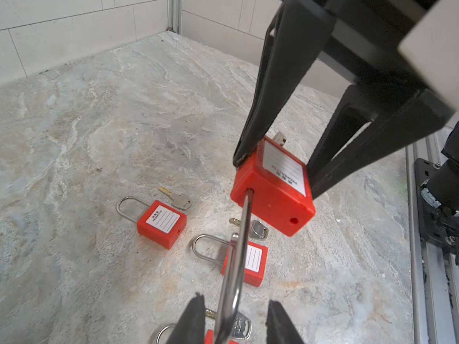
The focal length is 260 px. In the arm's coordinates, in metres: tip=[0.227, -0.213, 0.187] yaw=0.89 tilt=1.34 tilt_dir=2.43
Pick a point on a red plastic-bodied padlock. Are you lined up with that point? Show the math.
Red plastic-bodied padlock: at (273, 173)
Where the gripper would land, going straight down: (231, 310)
Error right in the image: about 0.017 m
Error up in the image: about 0.051 m
Image right, in the arm's axes = (cos(yaw), sin(yaw)) = (cos(0.89), sin(0.89)) = (0.629, 0.777)
Image up, in the arm's axes = (-sin(yaw), cos(yaw)) = (-0.777, 0.629)
Move = error right * image right + error up * image up = 0.017 * (0.629, 0.777) + 0.051 * (-0.777, 0.629) = (-0.029, 0.045) m
Goal = tip + move = (0.227, -0.213) + (-0.029, 0.045) = (0.198, -0.168) m
Length of the move = sqrt((-0.029)^2 + 0.045^2) = 0.054 m
Lined up (within 0.02 m)? 0.054 >= 0.02, so no
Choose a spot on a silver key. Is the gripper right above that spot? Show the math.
Silver key: at (258, 230)
Where the gripper would land, going straight down: (231, 310)
Error right in the image: about 0.061 m
Error up in the image: about 0.164 m
Image right, in the arm's axes = (cos(yaw), sin(yaw)) = (cos(0.89), sin(0.89)) = (0.629, 0.777)
Image up, in the arm's axes = (-sin(yaw), cos(yaw)) = (-0.777, 0.629)
Move = error right * image right + error up * image up = 0.061 * (0.629, 0.777) + 0.164 * (-0.777, 0.629) = (-0.089, 0.151) m
Goal = tip + move = (0.227, -0.213) + (-0.089, 0.151) = (0.138, -0.062) m
Length of the move = sqrt((-0.089)^2 + 0.151^2) = 0.175 m
Lined up (within 0.02 m)? 0.175 >= 0.02, so no
